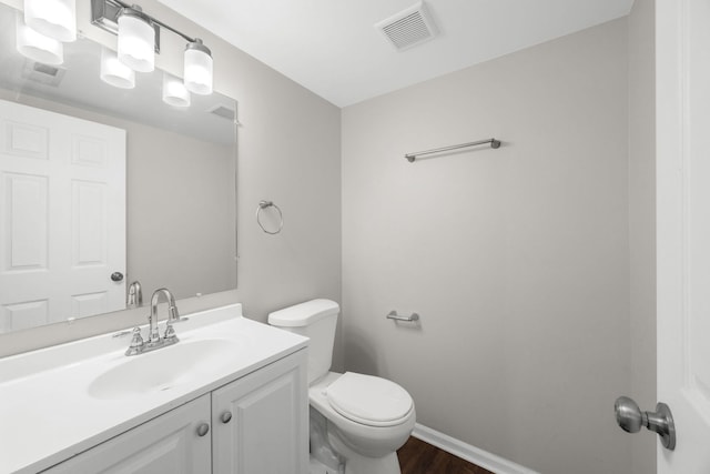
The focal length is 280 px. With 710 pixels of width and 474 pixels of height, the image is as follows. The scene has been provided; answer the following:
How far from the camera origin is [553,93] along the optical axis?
4.78ft

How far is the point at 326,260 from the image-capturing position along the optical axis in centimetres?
209

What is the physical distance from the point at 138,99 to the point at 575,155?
202 cm

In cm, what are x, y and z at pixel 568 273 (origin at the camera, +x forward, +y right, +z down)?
(143, 107, 18)

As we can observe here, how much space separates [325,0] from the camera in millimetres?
1249

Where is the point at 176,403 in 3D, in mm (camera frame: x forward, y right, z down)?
(781, -490, 458)

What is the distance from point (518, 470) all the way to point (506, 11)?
230 centimetres

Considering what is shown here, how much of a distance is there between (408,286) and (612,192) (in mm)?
1164

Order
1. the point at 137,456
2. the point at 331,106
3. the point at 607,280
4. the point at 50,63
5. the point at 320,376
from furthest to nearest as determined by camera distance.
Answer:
the point at 331,106 > the point at 320,376 > the point at 607,280 > the point at 50,63 > the point at 137,456

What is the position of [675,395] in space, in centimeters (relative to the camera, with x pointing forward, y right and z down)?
(46, 52, 26)

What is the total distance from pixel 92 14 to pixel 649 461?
265 cm

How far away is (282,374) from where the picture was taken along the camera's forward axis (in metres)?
1.09

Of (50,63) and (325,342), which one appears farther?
(325,342)

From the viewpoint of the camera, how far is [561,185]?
4.72 feet

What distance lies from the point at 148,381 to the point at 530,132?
208 centimetres

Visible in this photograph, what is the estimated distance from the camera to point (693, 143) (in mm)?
419

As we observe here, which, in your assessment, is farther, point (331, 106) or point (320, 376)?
point (331, 106)

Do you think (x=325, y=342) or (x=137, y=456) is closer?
(x=137, y=456)

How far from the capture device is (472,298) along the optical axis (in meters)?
1.69

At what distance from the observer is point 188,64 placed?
124 cm

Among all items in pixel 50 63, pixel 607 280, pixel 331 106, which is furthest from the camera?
pixel 331 106

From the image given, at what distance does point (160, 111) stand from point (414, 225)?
1.49 meters

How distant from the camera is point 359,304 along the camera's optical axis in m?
2.14
